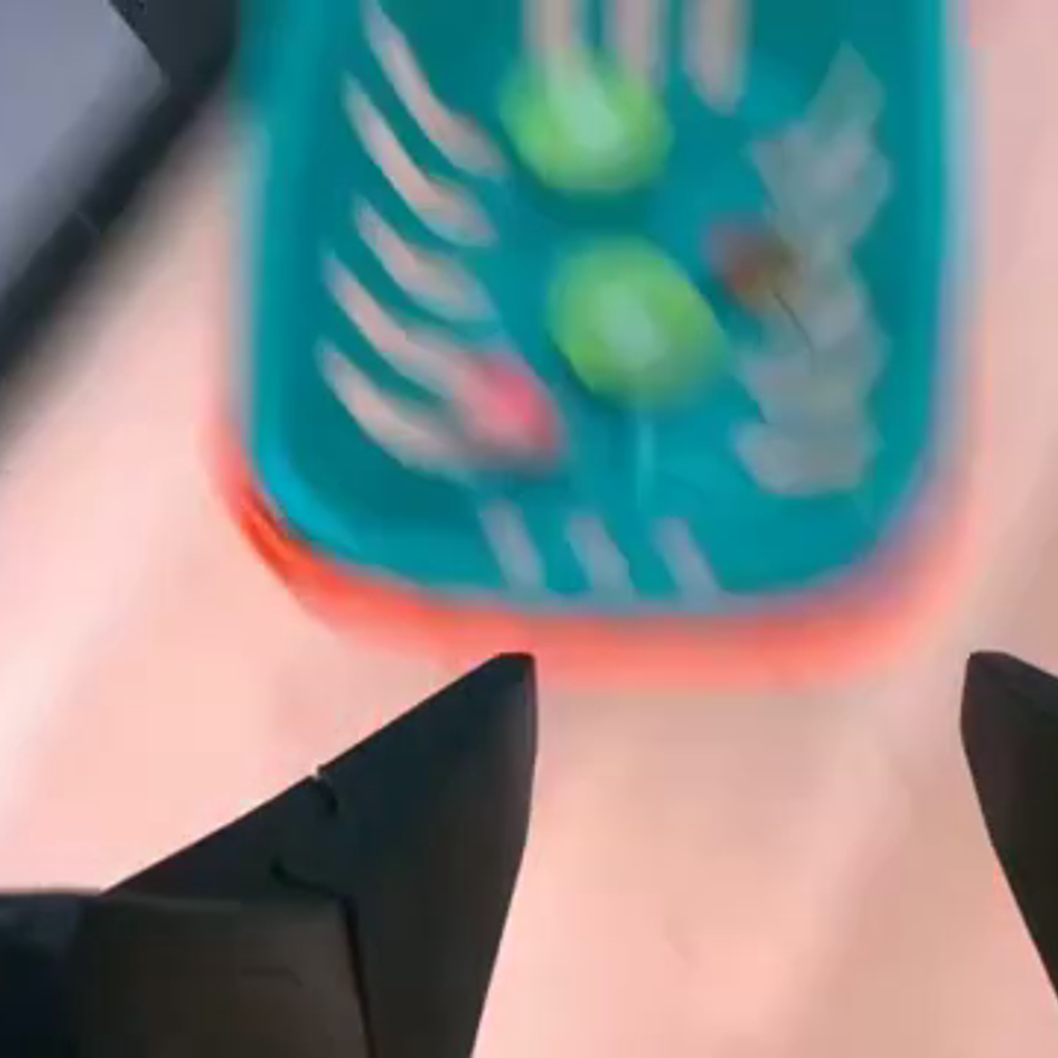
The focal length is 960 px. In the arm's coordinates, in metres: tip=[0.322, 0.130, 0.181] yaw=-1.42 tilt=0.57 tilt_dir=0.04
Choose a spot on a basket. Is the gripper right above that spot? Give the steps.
Basket: pixel (642, 518)
Where the gripper would land: (663, 734)
Error right in the picture ≈ -0.008 m
Error up in the picture ≈ 0.066 m
Picture right, in the arm's axes = (cos(yaw), sin(yaw)) = (cos(-1.42), sin(-1.42)) = (0.150, -0.989)
Picture up, in the arm's axes = (-sin(yaw), cos(yaw)) = (0.989, 0.150)
Move = error right × picture right + error up × picture up = -0.008 × (0.150, -0.989) + 0.066 × (0.989, 0.150) = (0.064, 0.018) m
New position = tip + move = (0.322, 0.130) + (0.064, 0.018) = (0.386, 0.148) m
Distance to move = √(0.064² + 0.018²) = 0.066 m
Lined up (within 0.02 m)? 0.066 ≥ 0.02, so no
